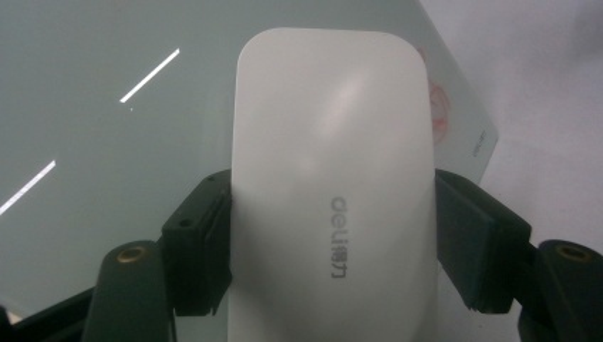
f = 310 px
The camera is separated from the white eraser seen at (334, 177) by 85 mm.
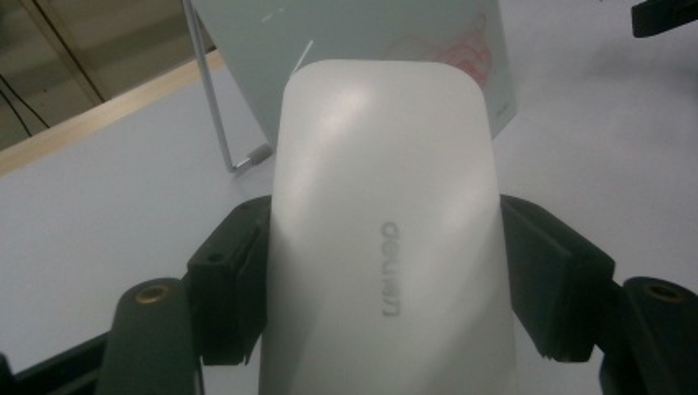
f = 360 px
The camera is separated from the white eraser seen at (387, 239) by 82 mm.
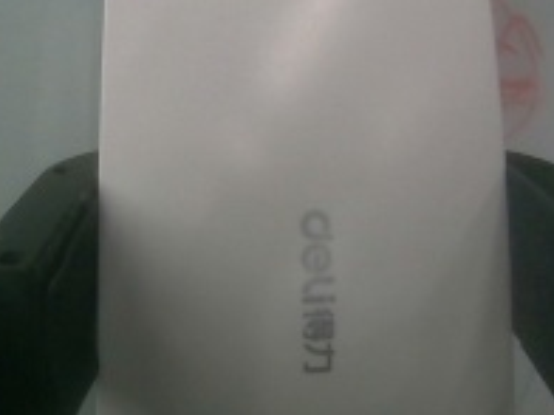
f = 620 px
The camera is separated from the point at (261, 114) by 84 mm.
